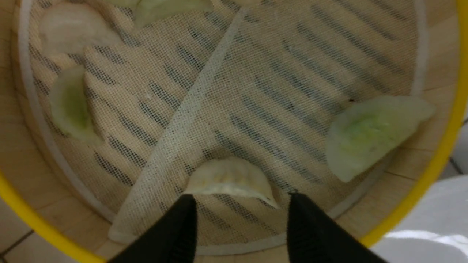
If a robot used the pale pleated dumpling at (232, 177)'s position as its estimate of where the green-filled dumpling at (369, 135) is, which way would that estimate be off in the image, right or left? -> left
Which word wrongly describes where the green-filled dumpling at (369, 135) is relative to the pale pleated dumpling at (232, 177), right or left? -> left
